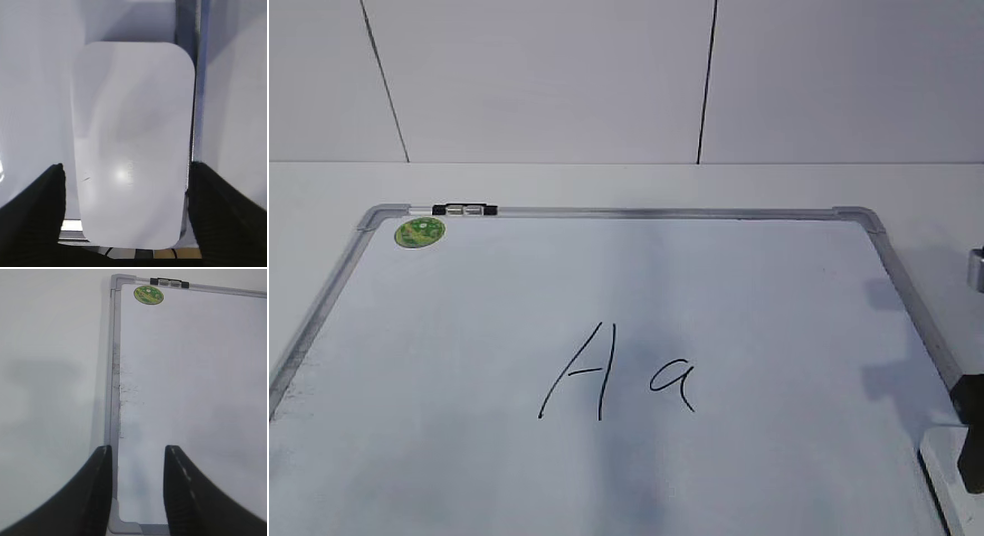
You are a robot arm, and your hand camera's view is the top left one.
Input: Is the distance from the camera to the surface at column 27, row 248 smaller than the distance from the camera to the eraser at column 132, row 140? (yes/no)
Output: Yes
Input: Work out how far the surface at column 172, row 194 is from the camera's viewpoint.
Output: 16.5 centimeters
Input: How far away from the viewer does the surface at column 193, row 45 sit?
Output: 16.0 centimeters
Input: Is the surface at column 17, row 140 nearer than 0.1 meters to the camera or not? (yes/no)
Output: No
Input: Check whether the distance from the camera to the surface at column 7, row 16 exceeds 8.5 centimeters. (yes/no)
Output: Yes
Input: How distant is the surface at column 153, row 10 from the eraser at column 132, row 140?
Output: 7.4 centimeters
